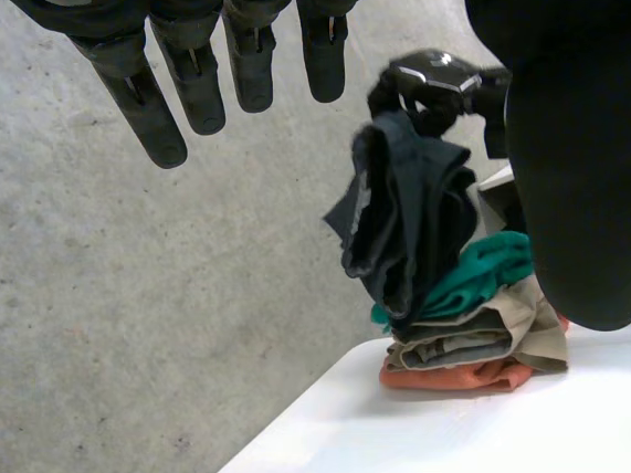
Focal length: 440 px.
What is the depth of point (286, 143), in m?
0.96
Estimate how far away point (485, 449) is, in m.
0.45
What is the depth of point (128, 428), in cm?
59.2
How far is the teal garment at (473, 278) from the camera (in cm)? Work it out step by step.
True span ≈ 6.2 cm
Edge pixels: (461, 258), (486, 300)
Span in the image = √((486 − 461)² + (300 − 258)²) = 49 px
Depth = focal length × true span ÷ span in the image = 440 × 6.2 ÷ 49 = 55.7 cm
